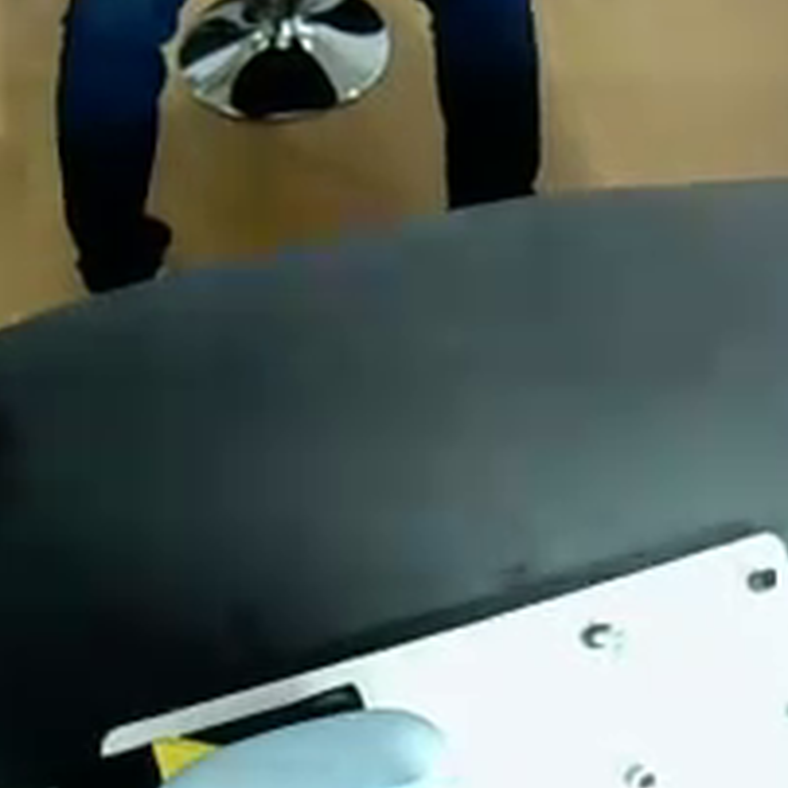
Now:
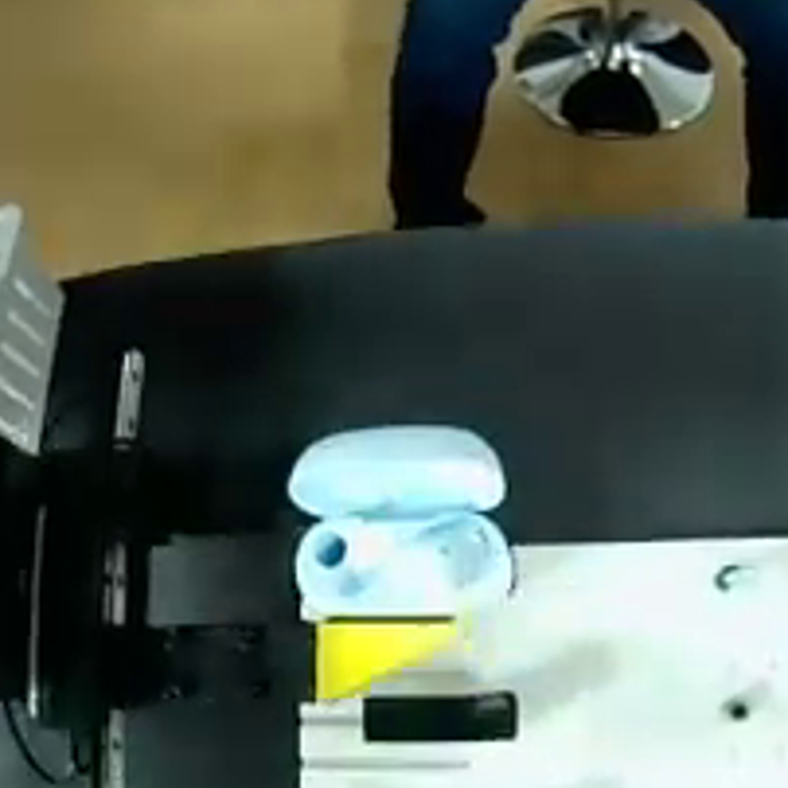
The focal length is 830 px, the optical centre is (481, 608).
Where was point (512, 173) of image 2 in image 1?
[192, 181]
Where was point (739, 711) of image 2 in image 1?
[644, 780]
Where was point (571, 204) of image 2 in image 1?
[262, 211]
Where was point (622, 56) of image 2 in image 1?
[291, 33]
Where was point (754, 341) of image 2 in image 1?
[556, 347]
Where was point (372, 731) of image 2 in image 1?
out of view
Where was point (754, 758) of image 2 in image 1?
out of view
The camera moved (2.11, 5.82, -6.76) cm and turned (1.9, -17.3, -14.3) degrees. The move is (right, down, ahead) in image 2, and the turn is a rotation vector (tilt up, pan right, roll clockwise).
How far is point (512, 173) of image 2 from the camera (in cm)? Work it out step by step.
Match in image 1: (192, 181)
Lens distortion: too large to triangulate
Depth by eye ≈ 129.8 cm
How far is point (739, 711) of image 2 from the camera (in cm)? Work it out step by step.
Match in image 1: (644, 780)
Lens distortion: too large to triangulate
Depth by eye ≈ 35.8 cm
